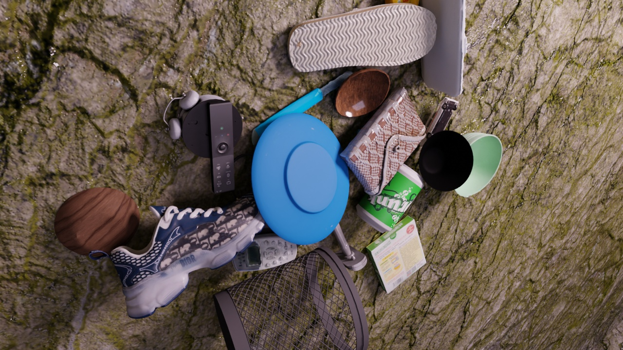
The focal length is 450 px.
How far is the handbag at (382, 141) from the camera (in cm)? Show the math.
Opposite edges: (415, 107), (356, 177)
True size across the view: about 17.3 cm
Size in the image = sqrt((415 - 356)^2 + (177 - 107)^2) = 92 px
Distance = focal length * true size / size in the image = 450 * 17.3 / 92 = 84.6 cm
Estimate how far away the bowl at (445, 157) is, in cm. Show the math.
Opposite edges: (445, 130), (445, 191)
True size across the view: about 12.6 cm
Size in the image = 191 - 130 = 61 px
Distance = focal length * true size / size in the image = 450 * 12.6 / 61 = 93.0 cm
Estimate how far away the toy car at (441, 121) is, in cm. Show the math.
Opposite edges: (452, 98), (422, 146)
True size across the view: about 11.9 cm
Size in the image = sqrt((452 - 422)^2 + (146 - 98)^2) = 57 px
Distance = focal length * true size / size in the image = 450 * 11.9 / 57 = 93.9 cm
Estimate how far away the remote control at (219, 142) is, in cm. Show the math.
Opposite edges: (221, 102), (224, 192)
True size across the view: about 13.8 cm
Size in the image = sqrt((224 - 221)^2 + (192 - 102)^2) = 90 px
Distance = focal length * true size / size in the image = 450 * 13.8 / 90 = 69.0 cm
